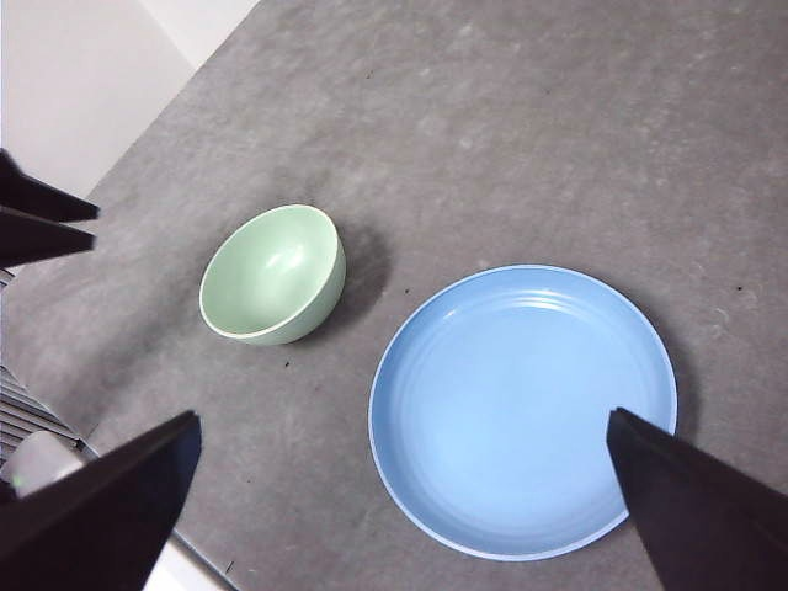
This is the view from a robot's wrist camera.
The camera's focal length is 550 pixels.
depth of the plate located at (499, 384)
(Unit: millimetres) Somewhere near 388 millimetres.
What direction, left or right, puts the gripper in line with the plate? The plate? right.
Say the depth of the green bowl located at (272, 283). (Unit: millimetres) I'd say 539 millimetres.
Tell me if the green bowl is further right than the fingers. nope
